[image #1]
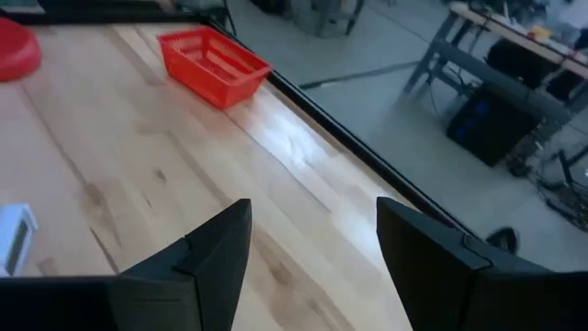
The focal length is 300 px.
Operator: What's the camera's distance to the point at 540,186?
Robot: 2.455 m
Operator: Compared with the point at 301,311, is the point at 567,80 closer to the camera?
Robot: nope
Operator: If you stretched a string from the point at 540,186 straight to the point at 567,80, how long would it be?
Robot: 0.853 m
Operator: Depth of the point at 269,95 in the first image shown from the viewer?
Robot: 0.535 m
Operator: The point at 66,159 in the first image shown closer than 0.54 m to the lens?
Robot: yep
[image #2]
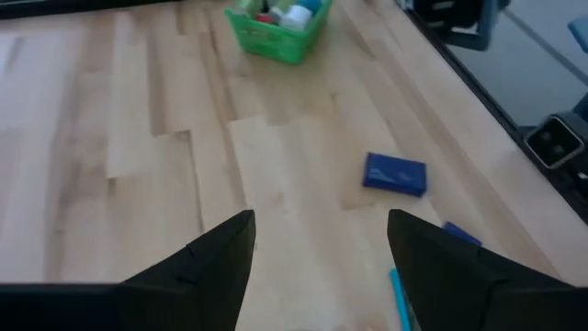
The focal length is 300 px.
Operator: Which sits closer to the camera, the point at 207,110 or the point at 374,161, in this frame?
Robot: the point at 374,161
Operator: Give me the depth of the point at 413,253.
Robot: 0.087 m
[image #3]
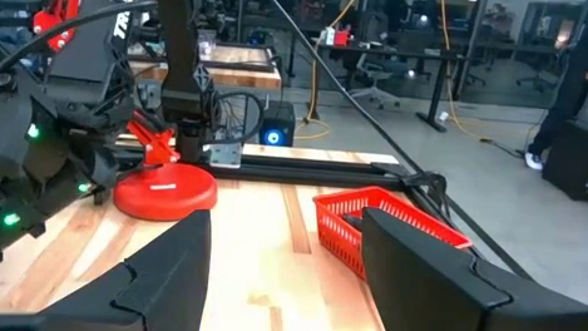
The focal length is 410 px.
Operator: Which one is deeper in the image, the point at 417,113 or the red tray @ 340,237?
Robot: the point at 417,113
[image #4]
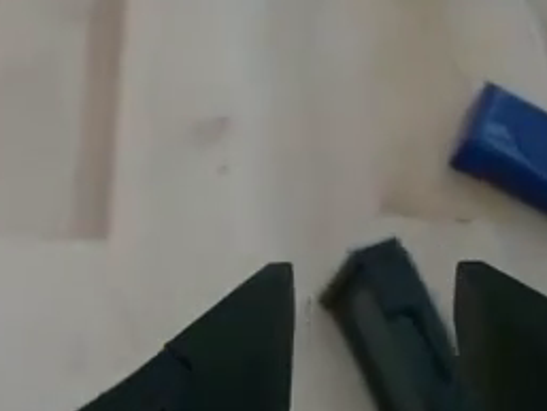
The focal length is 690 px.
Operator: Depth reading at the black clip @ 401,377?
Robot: 0.185 m
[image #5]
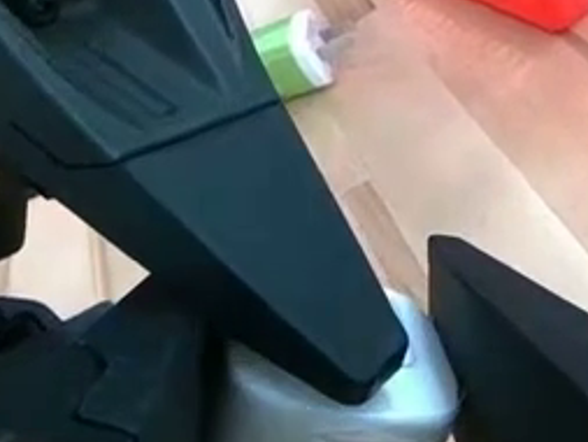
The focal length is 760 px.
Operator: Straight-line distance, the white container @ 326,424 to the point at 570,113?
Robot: 0.204 m
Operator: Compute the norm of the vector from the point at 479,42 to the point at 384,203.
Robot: 0.081 m
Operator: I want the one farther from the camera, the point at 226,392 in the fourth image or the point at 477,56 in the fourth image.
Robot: the point at 477,56 in the fourth image
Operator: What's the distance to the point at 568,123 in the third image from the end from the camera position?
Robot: 3.219 m
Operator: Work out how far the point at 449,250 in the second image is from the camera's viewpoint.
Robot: 0.072 m
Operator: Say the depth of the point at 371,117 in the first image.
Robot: 2.387 m
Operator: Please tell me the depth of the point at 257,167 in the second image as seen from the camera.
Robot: 0.314 m
